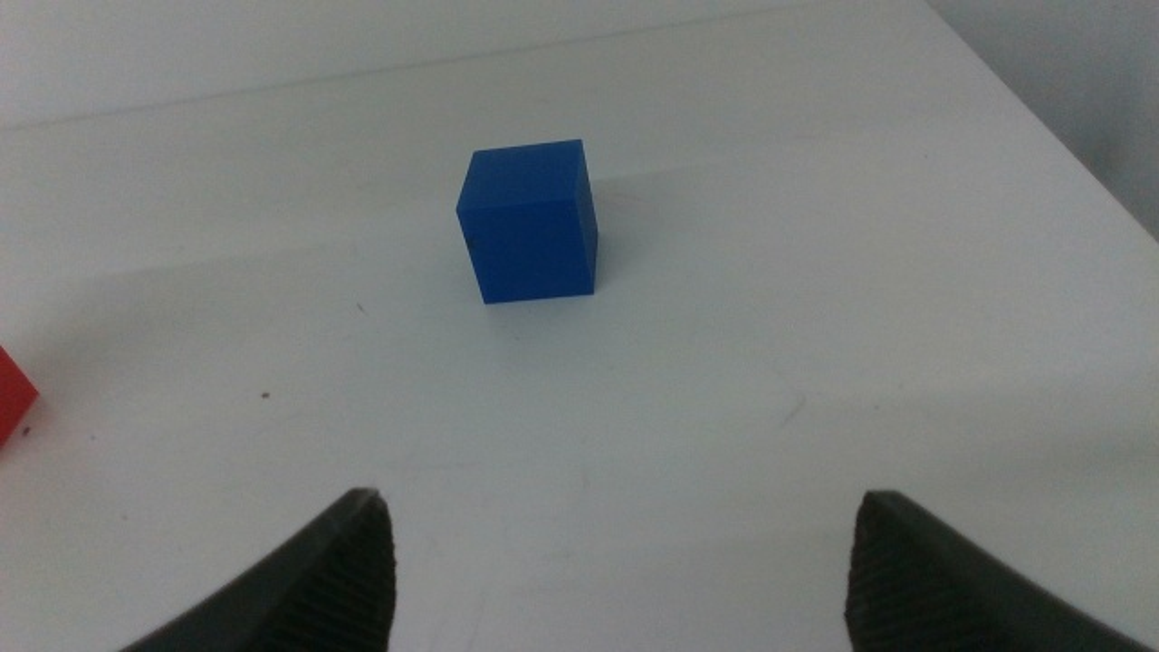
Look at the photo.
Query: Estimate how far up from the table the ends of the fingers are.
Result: 4.5 inches.
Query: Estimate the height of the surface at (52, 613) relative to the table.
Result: 0.0 inches.
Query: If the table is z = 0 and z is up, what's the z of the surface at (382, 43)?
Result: 0.8 inches.
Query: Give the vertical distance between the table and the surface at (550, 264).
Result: 0.7 inches.
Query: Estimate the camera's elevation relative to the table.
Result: 8.4 inches.
